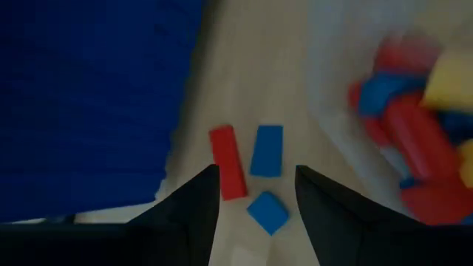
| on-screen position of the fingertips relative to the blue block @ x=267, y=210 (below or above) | Above. |
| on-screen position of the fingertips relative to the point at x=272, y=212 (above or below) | Above. |
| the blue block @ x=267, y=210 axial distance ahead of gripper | 11.7 cm. |
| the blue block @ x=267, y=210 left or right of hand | Right. |
